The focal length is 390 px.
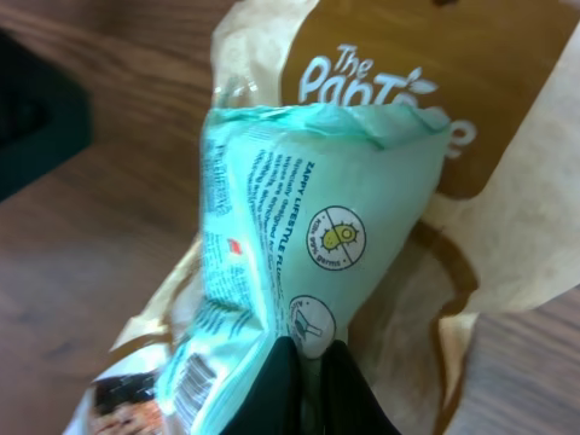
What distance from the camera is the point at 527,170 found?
113 mm

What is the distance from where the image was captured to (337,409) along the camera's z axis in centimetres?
6.3

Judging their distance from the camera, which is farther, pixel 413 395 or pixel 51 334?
pixel 51 334

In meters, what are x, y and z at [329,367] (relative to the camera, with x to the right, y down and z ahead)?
(0.008, 0.030, 0.077)

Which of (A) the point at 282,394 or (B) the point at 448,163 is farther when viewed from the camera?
(B) the point at 448,163

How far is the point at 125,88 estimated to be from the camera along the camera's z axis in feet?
0.619

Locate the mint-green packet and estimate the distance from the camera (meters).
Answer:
[301,242], 0.088 meters

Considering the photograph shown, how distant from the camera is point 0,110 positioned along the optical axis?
77 mm

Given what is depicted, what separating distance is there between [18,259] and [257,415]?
0.234 m

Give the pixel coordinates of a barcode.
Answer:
[187, 387]

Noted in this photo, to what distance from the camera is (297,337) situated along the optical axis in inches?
3.41

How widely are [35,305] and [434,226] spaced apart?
0.228 meters

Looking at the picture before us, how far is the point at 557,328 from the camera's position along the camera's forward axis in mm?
116

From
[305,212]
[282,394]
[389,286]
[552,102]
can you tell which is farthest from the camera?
[389,286]

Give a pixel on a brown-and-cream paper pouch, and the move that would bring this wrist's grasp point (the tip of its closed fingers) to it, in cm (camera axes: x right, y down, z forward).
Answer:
(520, 157), offset (6.3, -5.3, 2.0)

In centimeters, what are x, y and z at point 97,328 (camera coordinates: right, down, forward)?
(-10.1, 5.8, 21.5)

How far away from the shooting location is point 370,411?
0.061 m

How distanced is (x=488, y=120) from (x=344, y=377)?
0.091 meters

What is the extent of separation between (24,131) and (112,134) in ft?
0.393

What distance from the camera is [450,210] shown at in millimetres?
125
